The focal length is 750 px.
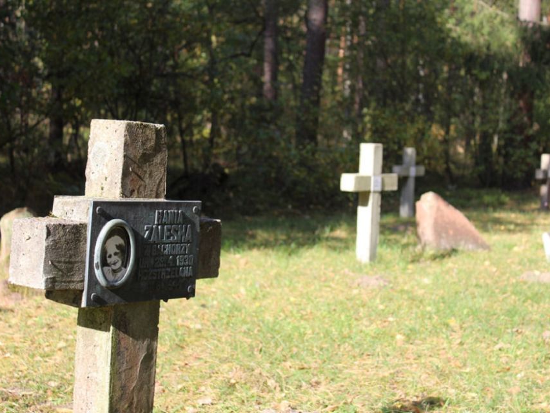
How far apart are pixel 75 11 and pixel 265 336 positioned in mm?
7655

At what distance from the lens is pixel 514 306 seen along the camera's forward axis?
23.0 feet

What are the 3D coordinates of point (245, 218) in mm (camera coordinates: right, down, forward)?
(-547, 220, 13850)

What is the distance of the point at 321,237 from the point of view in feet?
36.4

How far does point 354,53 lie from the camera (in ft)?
61.9

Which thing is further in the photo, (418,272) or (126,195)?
(418,272)

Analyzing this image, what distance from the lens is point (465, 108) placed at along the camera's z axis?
20.2 meters

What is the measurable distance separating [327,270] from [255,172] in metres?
7.31

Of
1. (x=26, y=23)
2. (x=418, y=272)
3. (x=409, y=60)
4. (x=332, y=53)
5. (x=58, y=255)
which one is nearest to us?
(x=58, y=255)

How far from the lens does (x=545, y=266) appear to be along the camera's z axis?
881cm

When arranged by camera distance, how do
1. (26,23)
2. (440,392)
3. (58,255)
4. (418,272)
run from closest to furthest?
(58,255), (440,392), (418,272), (26,23)

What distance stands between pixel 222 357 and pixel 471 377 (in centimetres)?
183

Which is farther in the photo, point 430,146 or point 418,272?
point 430,146

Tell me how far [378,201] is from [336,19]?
10.6 meters

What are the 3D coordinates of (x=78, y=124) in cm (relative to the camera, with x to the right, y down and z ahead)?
(-363, -150, 1388)

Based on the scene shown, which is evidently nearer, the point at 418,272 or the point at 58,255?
the point at 58,255

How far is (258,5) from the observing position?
20975 millimetres

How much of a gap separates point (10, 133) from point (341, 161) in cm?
692

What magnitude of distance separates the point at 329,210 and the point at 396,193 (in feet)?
10.4

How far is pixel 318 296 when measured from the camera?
746 centimetres

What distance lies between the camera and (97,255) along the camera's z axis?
2810 mm

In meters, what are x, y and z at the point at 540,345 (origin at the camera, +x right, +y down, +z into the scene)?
(2.12, 1.11, 5.97)

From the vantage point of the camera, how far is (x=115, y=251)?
114 inches
